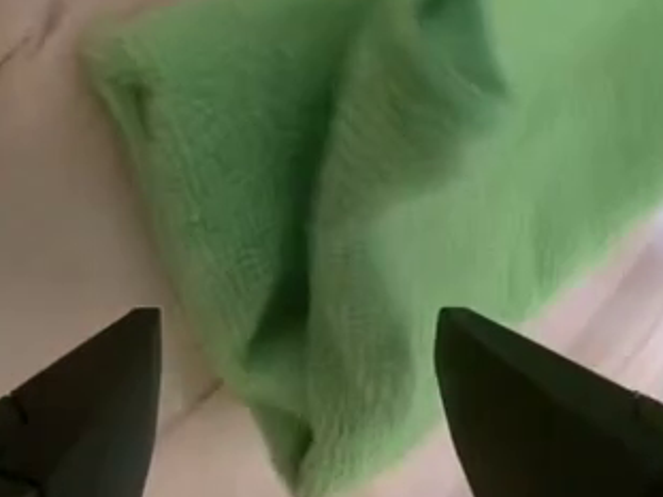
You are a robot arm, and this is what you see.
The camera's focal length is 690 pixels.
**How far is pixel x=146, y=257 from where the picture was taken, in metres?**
0.121 m

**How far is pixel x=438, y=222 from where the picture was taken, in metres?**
0.137 m

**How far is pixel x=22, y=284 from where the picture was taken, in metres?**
0.106 m

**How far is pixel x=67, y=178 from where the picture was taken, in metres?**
0.105 m

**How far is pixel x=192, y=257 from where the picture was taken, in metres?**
0.119 m

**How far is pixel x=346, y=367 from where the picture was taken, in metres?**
0.130 m

